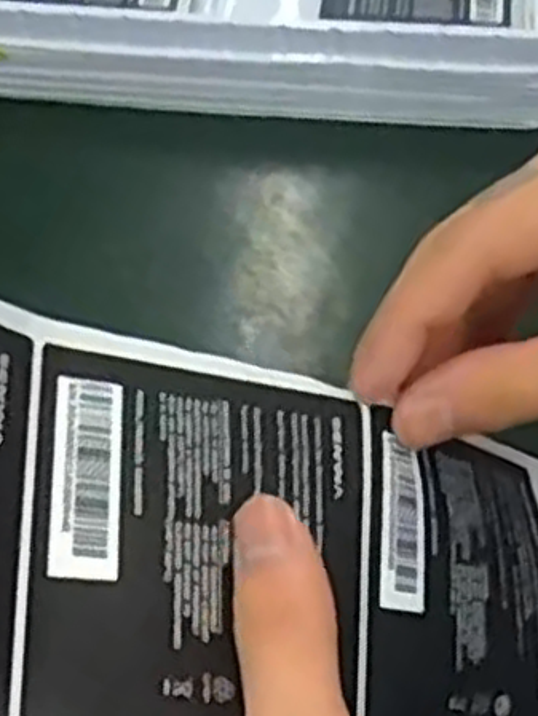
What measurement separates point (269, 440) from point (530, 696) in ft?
0.34

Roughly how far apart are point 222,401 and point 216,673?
61 mm

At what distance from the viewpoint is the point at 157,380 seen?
9.40 inches

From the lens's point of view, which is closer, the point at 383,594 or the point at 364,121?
the point at 383,594

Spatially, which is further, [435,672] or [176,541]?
[435,672]

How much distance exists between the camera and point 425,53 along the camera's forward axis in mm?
485

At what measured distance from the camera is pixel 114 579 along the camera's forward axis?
21.6cm

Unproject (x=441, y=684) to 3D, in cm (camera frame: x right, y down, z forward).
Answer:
(4.2, 8.1, 26.0)

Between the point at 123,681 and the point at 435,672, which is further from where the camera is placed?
the point at 435,672

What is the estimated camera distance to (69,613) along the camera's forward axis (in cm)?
21.0

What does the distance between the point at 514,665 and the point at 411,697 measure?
41 millimetres

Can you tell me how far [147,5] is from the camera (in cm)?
50.3

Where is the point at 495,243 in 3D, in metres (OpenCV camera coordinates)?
(0.053, -0.027, 0.255)

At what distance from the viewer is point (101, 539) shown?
218 millimetres

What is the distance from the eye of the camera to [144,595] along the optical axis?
0.715ft

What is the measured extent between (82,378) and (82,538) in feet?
0.12

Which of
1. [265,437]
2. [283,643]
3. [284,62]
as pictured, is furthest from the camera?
[284,62]

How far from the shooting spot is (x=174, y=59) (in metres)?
0.50

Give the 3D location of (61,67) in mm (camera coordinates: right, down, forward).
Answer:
(-98, -137, 512)

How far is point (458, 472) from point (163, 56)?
0.960 ft

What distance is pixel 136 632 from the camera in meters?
0.21

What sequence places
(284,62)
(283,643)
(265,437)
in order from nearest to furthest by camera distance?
(283,643), (265,437), (284,62)

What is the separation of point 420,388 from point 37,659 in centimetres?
11.5
